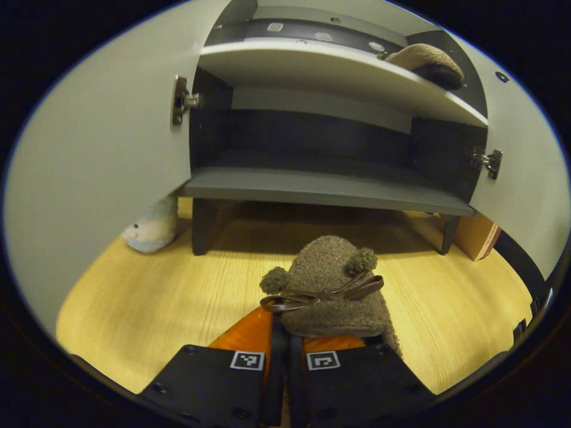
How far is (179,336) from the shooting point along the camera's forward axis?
13.5 cm

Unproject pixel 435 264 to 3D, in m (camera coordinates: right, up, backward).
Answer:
(0.274, -0.103, -0.257)

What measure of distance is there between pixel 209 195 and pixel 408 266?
317 millimetres

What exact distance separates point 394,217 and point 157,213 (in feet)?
1.560

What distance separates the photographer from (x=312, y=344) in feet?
0.271

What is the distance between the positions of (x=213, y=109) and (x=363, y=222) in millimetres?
388

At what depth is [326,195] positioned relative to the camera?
0.199 meters

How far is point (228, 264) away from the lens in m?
0.245

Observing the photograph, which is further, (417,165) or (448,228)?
(417,165)

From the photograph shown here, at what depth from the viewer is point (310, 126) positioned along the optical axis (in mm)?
423

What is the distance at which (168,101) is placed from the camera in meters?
0.117

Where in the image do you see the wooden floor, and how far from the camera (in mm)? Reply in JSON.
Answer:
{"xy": [156, 297], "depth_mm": 173}

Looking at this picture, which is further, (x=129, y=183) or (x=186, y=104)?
(x=186, y=104)

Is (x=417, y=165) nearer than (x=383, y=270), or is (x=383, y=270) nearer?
(x=383, y=270)

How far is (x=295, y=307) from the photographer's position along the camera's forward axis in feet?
0.372

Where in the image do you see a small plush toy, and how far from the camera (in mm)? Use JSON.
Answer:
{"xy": [151, 229], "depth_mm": 216}

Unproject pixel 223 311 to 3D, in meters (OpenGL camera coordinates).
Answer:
(-0.068, -0.122, -0.176)

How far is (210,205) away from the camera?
0.241m

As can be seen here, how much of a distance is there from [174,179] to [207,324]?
0.174 metres
